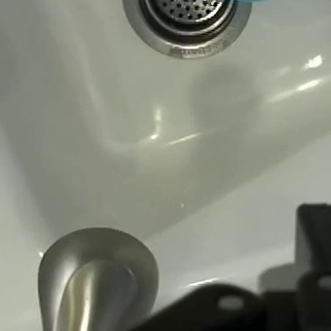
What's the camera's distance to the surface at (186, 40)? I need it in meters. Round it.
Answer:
0.63 meters
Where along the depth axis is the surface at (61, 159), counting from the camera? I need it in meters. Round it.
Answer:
0.61 meters
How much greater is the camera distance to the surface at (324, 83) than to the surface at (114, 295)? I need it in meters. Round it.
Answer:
0.33 meters
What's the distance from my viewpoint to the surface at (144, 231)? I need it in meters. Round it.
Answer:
0.60 meters
